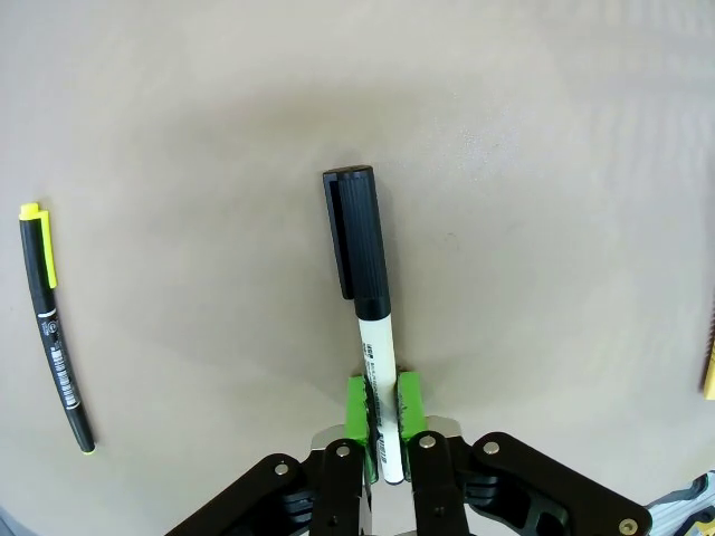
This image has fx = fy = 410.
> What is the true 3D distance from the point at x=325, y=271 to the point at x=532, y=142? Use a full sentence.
The point at x=325, y=271 and the point at x=532, y=142 sit about 85 mm from each other.
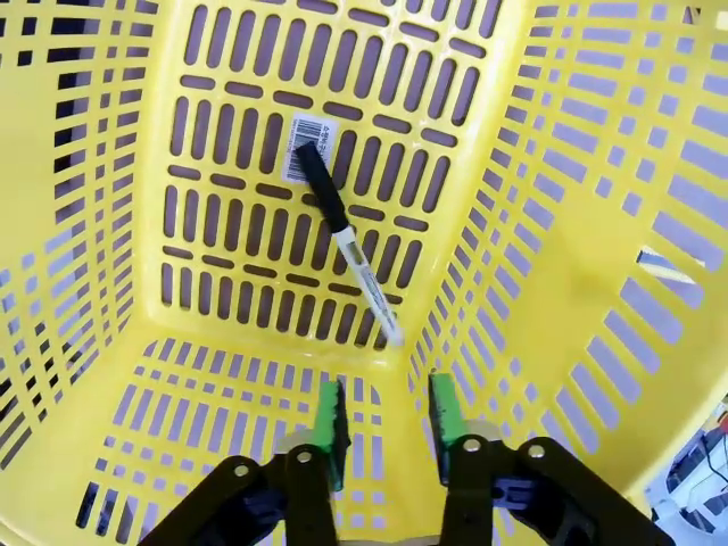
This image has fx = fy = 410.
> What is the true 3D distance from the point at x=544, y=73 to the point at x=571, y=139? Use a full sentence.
The point at x=544, y=73 and the point at x=571, y=139 sit about 45 mm from each other.
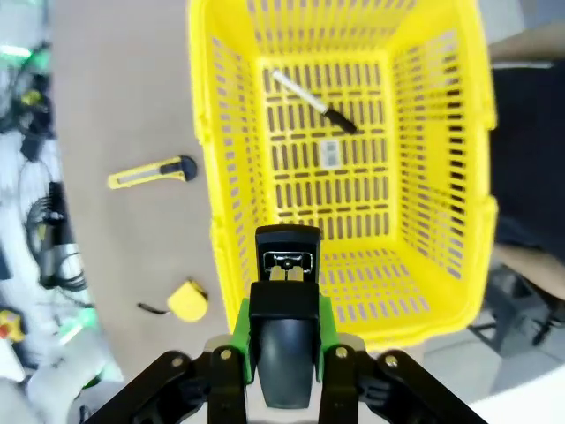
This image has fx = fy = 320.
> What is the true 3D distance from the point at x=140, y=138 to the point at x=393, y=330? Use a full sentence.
The point at x=140, y=138 and the point at x=393, y=330 sit about 420 mm from each other.
